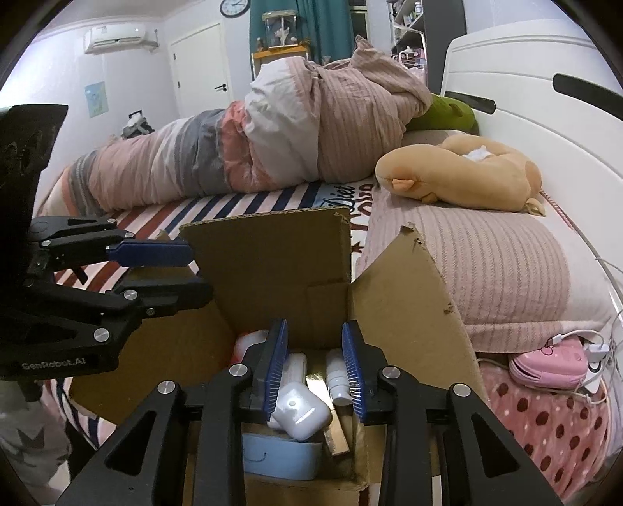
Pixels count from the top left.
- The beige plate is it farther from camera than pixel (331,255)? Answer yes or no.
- This photo doesn't show any beige plate.
- What depth does the camera see pixel (250,295) at in centimeters?
- That's 20.9 cm.
- Estimate the real-world distance between pixel (331,162) and the open cardboard box at (273,249). Answer in centimeters.
- 43.8 cm or so.
- Compute the depth of pixel (511,306) in camera coordinates. Answer in centimeters.
- 18.6 cm, roughly.
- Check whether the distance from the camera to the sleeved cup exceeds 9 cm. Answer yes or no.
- There isn't a sleeved cup in this view.
- What's the range from the camera to the white earbud case in centimeters?
- Maybe 17.6 cm.
- Find a light blue case and give the pixel.
- (280,455)
- Locate the green plush and estimate the distance from the camera (centimeters).
- (444,113), 52.0 cm
